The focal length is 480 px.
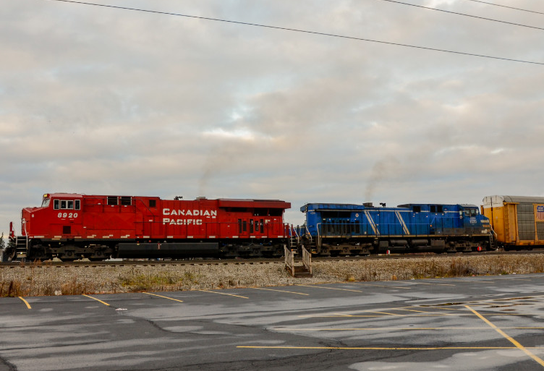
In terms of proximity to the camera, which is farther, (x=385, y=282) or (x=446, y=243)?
(x=446, y=243)

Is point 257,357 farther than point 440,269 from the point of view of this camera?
No

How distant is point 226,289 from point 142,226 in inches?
524

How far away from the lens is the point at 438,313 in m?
13.5

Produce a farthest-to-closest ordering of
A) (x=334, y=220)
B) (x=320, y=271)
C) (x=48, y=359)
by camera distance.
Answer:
(x=334, y=220) → (x=320, y=271) → (x=48, y=359)

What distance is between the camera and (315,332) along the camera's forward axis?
10.7m

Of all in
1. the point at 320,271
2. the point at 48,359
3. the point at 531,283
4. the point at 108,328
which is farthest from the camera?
the point at 320,271

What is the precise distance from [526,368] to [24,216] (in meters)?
29.6

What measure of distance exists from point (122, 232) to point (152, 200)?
9.67 feet

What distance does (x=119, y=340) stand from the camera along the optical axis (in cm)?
979

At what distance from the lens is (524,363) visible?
8.10 meters

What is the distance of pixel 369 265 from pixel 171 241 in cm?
1312

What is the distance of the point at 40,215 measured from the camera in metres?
29.2

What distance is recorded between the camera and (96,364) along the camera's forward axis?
775cm

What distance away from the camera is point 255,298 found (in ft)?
57.2

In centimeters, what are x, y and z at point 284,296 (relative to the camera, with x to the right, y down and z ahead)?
(45, 411, 1780)

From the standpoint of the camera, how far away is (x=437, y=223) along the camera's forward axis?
41.8 meters

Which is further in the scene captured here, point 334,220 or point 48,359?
point 334,220

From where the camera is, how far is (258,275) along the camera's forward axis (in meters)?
25.6

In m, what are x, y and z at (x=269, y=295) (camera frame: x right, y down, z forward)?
(-0.11, 4.19, 18.34)

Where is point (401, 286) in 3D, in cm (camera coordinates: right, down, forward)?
(577, 452, 2205)

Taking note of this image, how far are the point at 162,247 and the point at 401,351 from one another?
24873mm

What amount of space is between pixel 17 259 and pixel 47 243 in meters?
2.53
